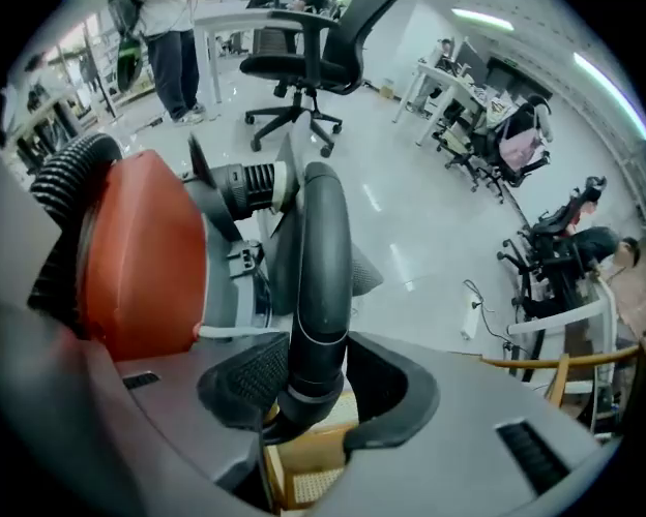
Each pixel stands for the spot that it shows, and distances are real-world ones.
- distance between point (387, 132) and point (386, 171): 0.795 meters
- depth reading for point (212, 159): 0.670 meters
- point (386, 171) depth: 0.871 meters
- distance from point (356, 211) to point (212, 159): 0.830 meters
